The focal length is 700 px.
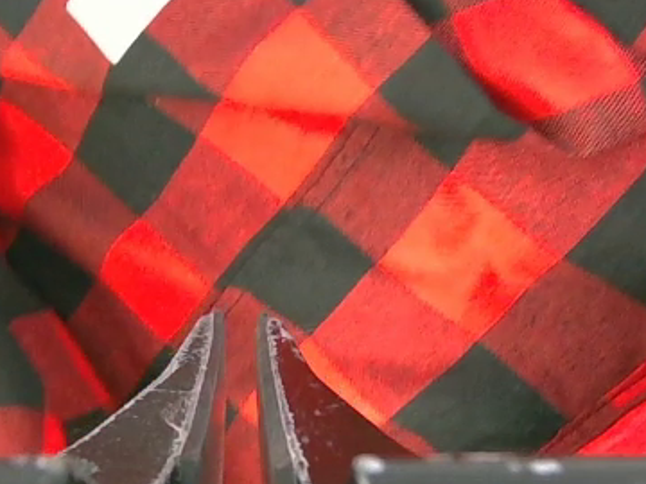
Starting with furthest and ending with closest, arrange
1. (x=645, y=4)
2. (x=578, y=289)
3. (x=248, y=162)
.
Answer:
(x=248, y=162)
(x=578, y=289)
(x=645, y=4)

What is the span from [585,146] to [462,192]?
0.037 metres

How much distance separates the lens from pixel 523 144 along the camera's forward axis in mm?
197

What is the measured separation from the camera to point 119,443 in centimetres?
8.2

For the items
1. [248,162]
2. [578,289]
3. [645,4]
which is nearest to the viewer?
[645,4]

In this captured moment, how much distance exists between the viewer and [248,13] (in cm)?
21.1

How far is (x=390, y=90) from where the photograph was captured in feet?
0.658

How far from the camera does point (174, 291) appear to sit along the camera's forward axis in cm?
25.4

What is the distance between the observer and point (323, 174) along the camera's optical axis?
23.0cm

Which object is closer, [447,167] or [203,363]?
[203,363]

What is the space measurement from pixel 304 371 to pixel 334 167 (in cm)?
12.5

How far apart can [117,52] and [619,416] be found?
0.184 m

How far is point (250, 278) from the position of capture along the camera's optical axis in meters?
0.245

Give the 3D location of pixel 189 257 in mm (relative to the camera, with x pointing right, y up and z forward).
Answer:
(-49, -5, 251)

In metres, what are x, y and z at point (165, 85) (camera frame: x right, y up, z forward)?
(-0.051, 0.051, 0.224)

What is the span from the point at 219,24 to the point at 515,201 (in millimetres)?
103

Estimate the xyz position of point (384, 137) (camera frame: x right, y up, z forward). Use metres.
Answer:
(0.019, 0.032, 0.218)

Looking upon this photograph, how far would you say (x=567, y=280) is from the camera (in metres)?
0.209

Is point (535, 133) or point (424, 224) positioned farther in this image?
point (424, 224)

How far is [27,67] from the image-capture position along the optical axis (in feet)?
0.783

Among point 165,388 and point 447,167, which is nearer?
point 165,388

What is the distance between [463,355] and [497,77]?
0.280 feet
